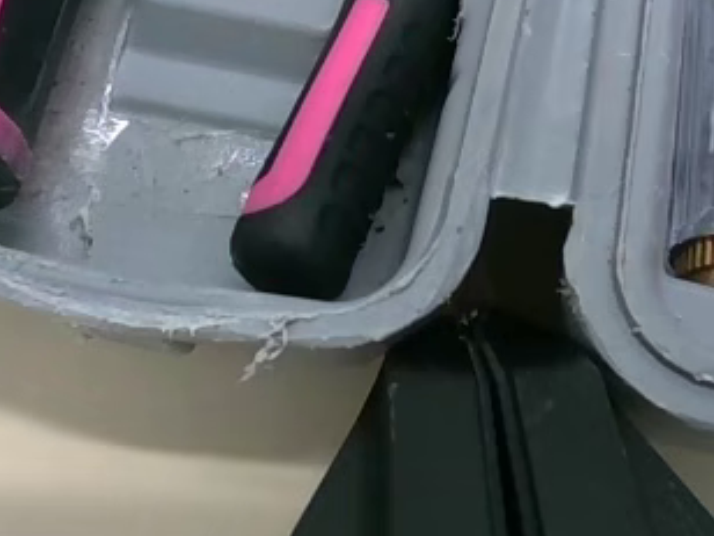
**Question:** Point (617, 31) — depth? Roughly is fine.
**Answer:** roughly 4 in

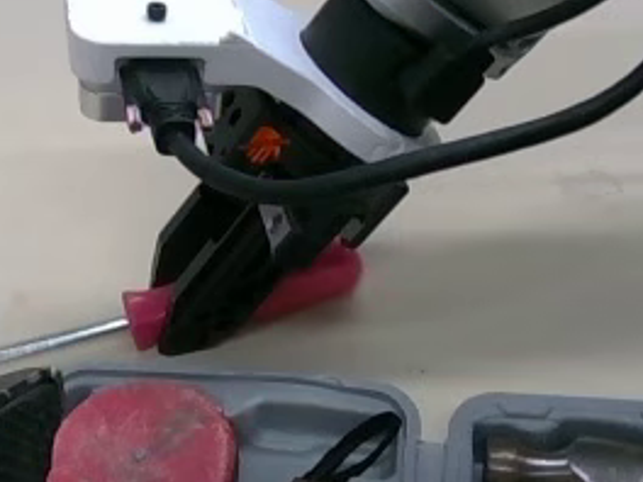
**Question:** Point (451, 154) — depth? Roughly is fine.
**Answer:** roughly 10 in

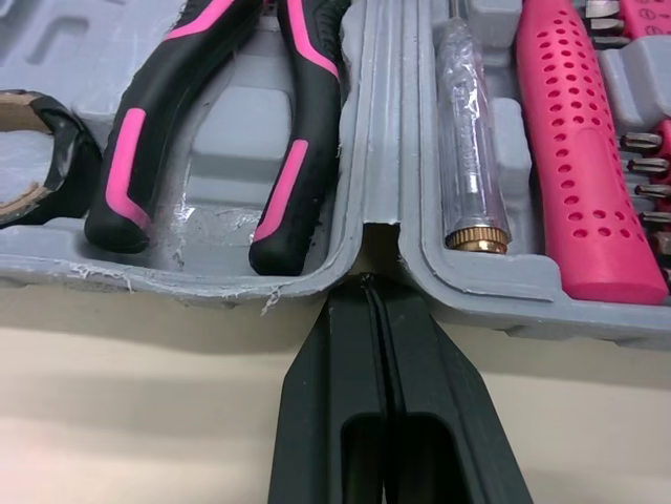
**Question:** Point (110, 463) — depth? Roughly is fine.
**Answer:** roughly 3 in

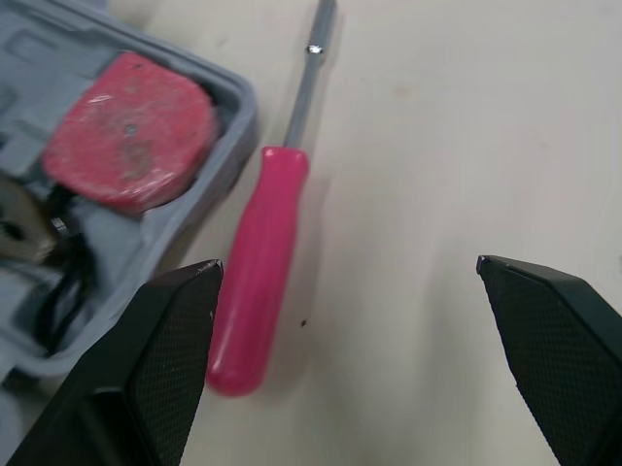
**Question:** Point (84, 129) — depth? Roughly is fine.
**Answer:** roughly 6 in

